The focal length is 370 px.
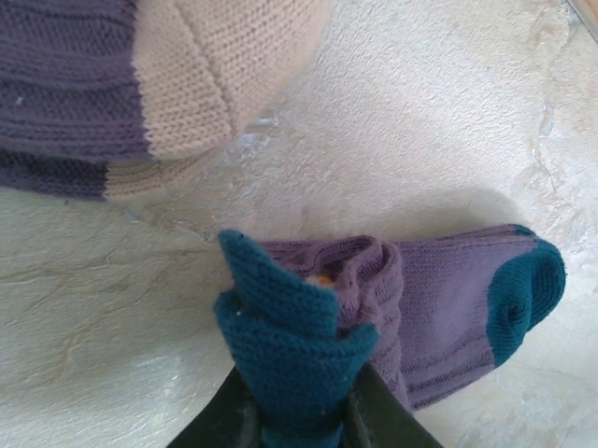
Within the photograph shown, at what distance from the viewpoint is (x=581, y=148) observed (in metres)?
0.169

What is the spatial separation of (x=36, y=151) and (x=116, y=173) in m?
0.016

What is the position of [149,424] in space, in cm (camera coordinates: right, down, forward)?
(-4.3, 5.9, 10.5)

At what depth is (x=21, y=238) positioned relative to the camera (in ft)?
0.258

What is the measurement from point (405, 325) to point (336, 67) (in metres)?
0.085

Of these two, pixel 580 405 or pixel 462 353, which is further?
pixel 580 405

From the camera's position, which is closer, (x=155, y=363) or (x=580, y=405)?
(x=155, y=363)

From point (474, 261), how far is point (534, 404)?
0.159 meters

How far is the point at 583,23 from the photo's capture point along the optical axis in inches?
5.69

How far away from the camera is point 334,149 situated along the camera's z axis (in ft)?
0.355

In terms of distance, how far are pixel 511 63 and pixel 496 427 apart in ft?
0.640

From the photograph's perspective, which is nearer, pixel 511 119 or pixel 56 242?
pixel 56 242

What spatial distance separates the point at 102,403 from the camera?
97 millimetres

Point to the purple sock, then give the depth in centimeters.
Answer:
(439,308), 12.7 centimeters

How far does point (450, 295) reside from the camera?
12.8 centimetres

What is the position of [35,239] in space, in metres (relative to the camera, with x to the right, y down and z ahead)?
(-0.058, 0.004, 0.080)

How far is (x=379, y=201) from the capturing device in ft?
0.399

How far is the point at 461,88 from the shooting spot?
0.125 meters
